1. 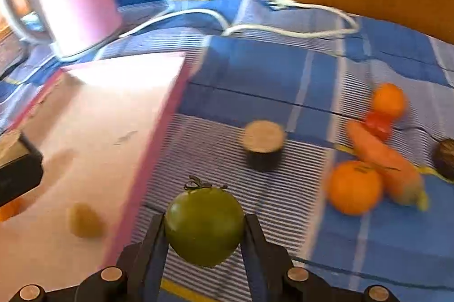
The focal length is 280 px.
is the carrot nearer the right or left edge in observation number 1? right
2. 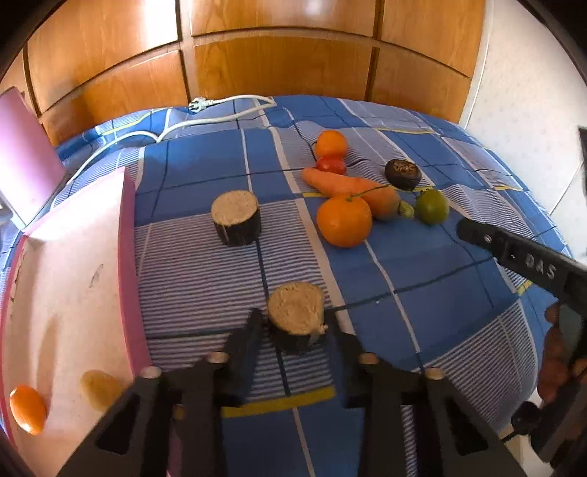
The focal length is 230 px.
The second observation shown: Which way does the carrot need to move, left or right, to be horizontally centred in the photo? left
